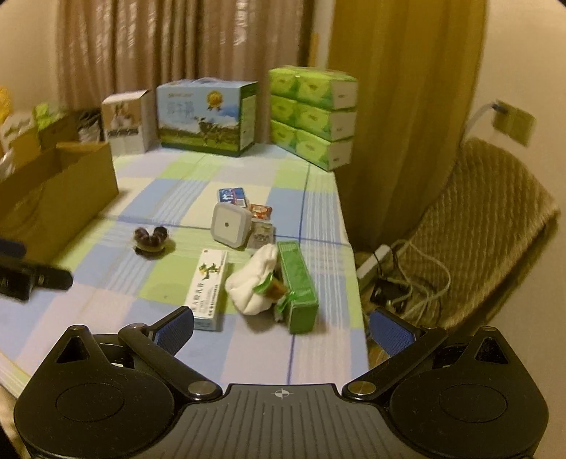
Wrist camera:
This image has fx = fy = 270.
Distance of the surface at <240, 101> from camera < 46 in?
yes

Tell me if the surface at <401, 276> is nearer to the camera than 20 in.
no

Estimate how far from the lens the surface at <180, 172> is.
25.8 in

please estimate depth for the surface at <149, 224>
18.7 in

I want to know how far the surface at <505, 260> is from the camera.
18.6 in

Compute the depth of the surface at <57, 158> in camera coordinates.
20.0 in

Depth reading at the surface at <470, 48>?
22.7 in

